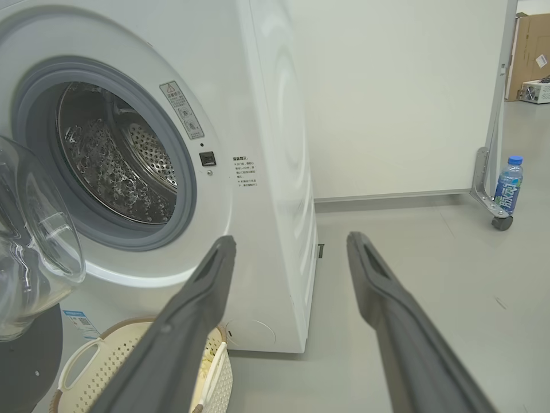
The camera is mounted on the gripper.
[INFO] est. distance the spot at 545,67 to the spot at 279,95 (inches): 116.9
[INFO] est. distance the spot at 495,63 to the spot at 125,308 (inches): 46.8
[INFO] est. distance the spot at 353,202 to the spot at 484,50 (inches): 26.0
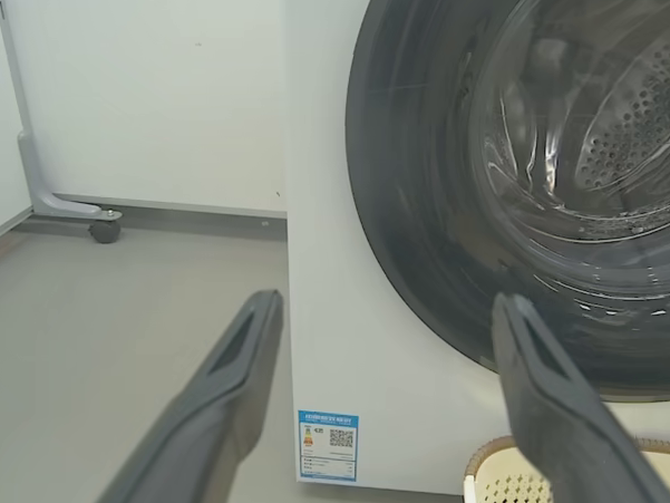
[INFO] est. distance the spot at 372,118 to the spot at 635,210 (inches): 10.4
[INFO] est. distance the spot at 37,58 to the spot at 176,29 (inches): 11.1
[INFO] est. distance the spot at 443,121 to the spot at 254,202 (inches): 30.1
